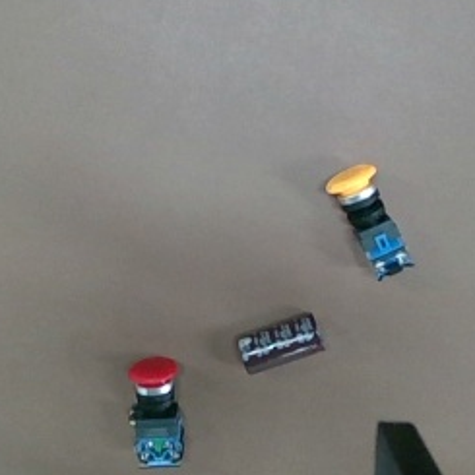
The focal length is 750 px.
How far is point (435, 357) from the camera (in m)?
0.581
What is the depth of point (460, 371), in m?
0.581
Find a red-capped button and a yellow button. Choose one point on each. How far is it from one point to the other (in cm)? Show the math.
Red-capped button: pixel (158, 369), depth ≈ 57.0 cm
Yellow button: pixel (348, 183), depth ≈ 53.4 cm
Difference across the image ≈ 19.8 cm
Depth difference = 57.0 - 53.4 = 3.6 cm
Total distance = sqrt(difference across the image^2 + depth difference^2) = sqrt(19.8^2 + 3.6^2) = 20.1 cm
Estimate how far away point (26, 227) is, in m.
0.586
